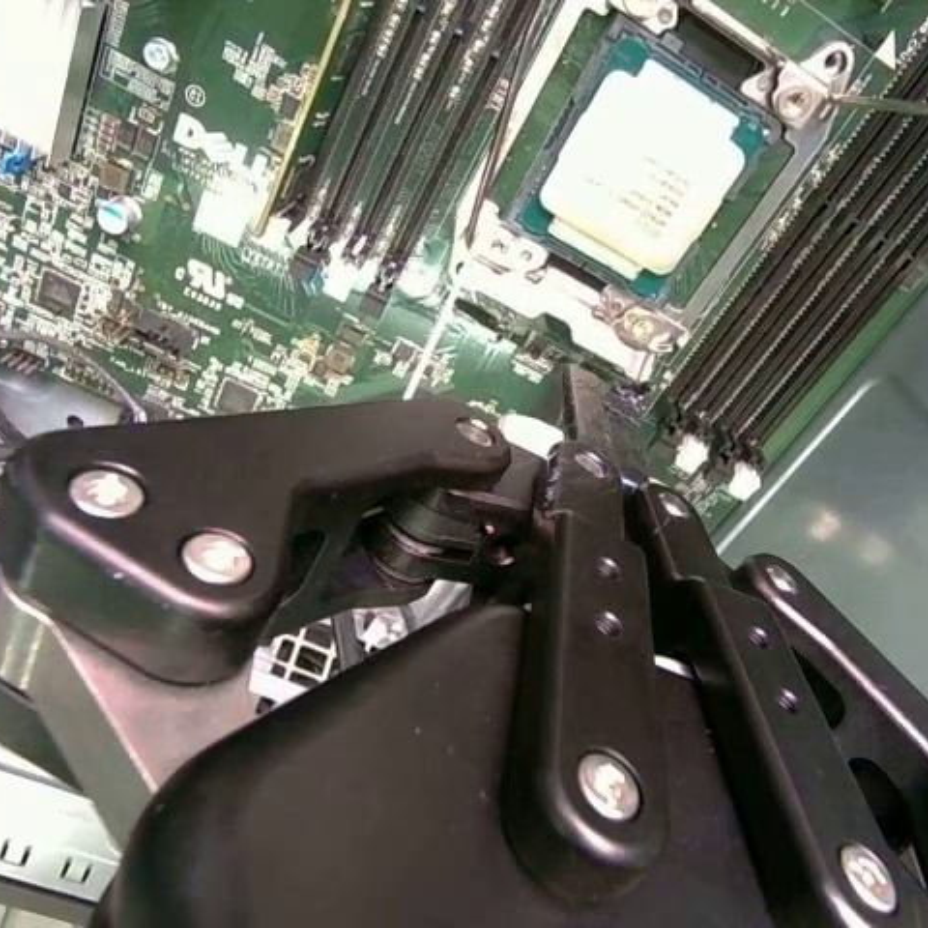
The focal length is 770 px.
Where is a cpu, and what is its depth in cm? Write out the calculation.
Position in the image: (650, 167)
Endpoints: (596, 258), (697, 84)
Size in the image = √((697 − 596)² + (258 − 84)²) = 201 px
Physical size ≈ 4.9 cm
Depth = focal length × physical size ÷ size in the image = 770 × 4.9 ÷ 201 = 18.8 cm
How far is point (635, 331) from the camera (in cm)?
22.3
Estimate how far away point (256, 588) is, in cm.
6.7
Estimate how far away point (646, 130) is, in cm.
19.3
